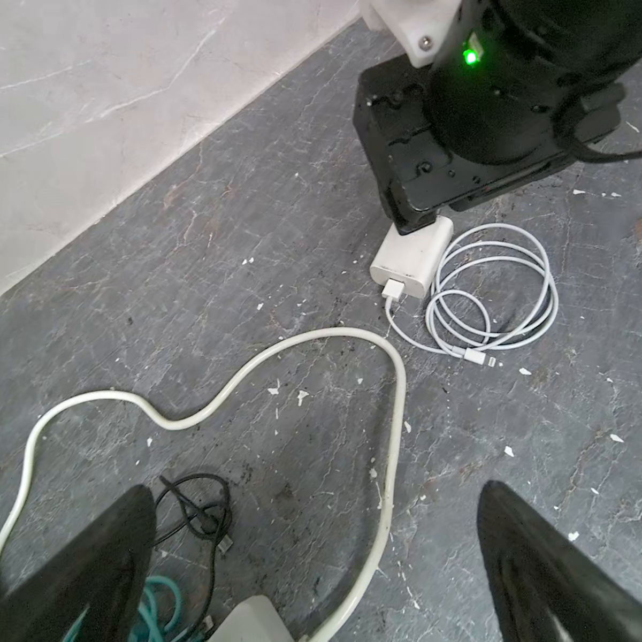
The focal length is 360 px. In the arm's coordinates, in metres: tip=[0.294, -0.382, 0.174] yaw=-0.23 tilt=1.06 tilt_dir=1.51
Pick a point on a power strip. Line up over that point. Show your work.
Power strip: at (252, 617)
Going straight down, the gripper lands at: (384, 532)
Offset right in the image ≈ -0.073 m
Offset up in the image ≈ -0.038 m
Image right, in the arm's axes = (cos(yaw), sin(yaw)) = (cos(-0.23), sin(-0.23)) = (0.974, -0.228)
Image up, in the arm's axes = (-sin(yaw), cos(yaw)) = (0.228, 0.974)
Move = offset right · image right + offset up · image up = -0.073 · (0.974, -0.228) + (-0.038) · (0.228, 0.974) = (-0.080, -0.020) m
New position = tip + move = (0.294, -0.382) + (-0.080, -0.020) = (0.214, -0.402) m
Length of the move = √((-0.080)² + (-0.020)²) = 0.082 m
Already lined up (within 0.02 m)? 0.082 ≥ 0.02, so no
